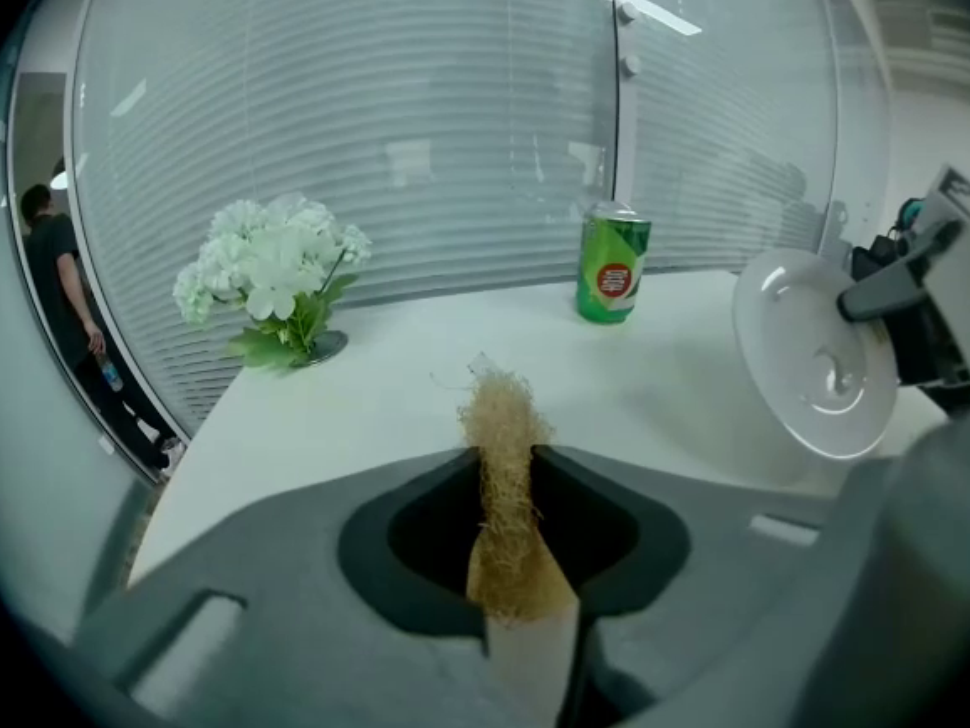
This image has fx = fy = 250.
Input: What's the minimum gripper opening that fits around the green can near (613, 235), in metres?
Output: 0.061 metres
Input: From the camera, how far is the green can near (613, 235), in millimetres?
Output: 215 millimetres
